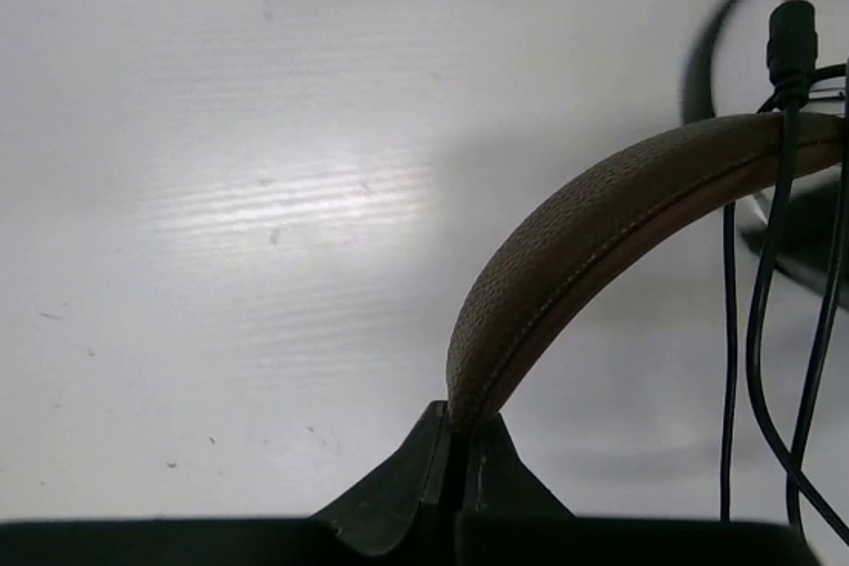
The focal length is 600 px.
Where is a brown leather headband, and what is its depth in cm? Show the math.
Location: (676, 177)
Opposite edges: (448, 368), (751, 115)
Apparent size = sqrt((751 - 448)^2 + (368 - 115)^2) = 395 px
Actual size ≈ 7.5 cm
Distance from the camera = focal length * actual size / apparent size = 600 * 7.5 / 395 = 11.4 cm
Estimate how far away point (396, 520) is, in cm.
7.9
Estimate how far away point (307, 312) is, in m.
0.294
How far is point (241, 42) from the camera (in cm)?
26.1
